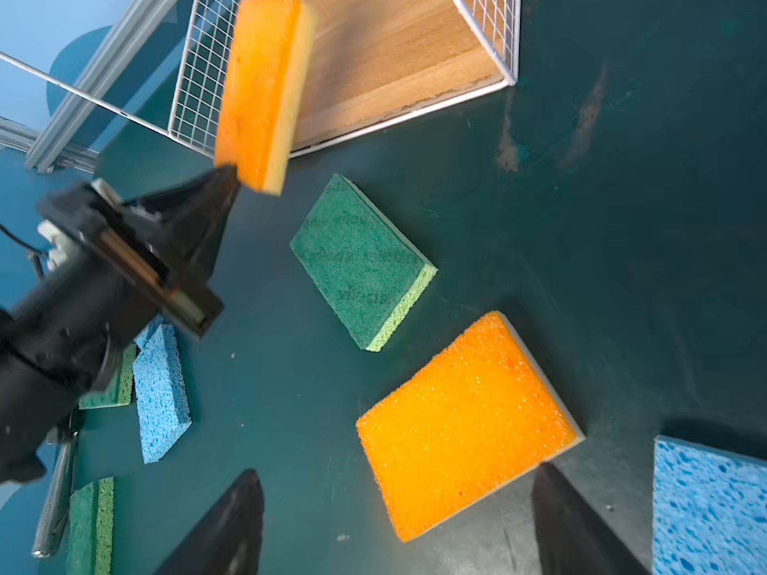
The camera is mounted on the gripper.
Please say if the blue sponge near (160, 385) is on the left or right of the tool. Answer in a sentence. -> The blue sponge near (160, 385) lies to the gripper's left.
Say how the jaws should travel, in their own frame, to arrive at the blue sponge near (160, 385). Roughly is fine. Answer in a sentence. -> The hand-frame displacement from the fingertips to the blue sponge near (160, 385) is 0.25 m left, 0.21 m down and 0.27 m forward.
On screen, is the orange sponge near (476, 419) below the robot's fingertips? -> No.
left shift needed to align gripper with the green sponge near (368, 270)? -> Yes
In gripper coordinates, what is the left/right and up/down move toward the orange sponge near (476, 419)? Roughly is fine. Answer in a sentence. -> The in-plane displacement from the gripper axis to the orange sponge near (476, 419) amounts to 0.05 m right and 0.07 m down.
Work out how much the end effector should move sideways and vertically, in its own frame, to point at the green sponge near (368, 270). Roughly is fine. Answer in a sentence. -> Aligning the claw with the green sponge near (368, 270) in the tool frame takes 0.01 m left and 0.03 m down.
